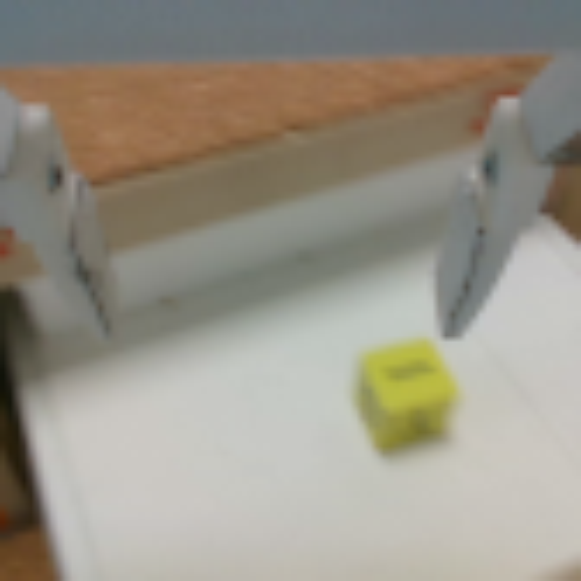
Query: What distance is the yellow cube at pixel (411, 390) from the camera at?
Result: 12.1 in.
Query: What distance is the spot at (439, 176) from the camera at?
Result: 16.4 in.
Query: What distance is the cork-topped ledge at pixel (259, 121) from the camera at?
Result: 12.1 in.
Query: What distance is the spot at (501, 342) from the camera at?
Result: 14.3 in.
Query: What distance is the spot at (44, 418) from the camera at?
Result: 13.0 in.
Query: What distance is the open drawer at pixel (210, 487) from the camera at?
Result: 12.3 in.
